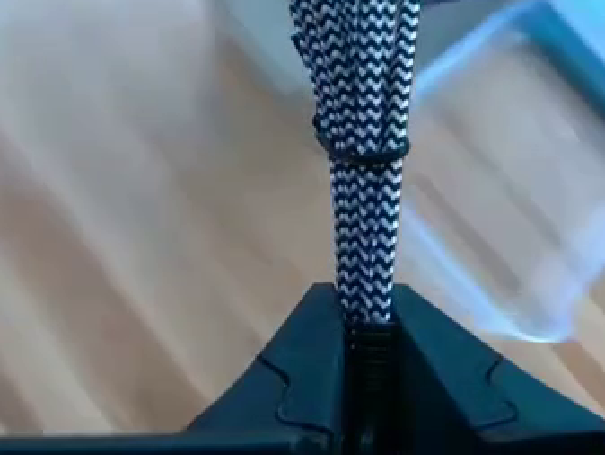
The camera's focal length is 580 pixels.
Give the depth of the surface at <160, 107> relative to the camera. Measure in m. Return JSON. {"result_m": 0.356}
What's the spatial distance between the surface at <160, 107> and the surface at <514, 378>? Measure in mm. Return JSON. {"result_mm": 321}
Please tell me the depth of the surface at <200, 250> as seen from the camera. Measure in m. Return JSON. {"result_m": 0.336}
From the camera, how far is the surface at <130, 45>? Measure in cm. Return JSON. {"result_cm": 36.3}
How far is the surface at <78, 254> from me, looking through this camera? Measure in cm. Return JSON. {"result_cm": 32.7}
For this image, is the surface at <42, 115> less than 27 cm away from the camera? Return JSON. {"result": false}
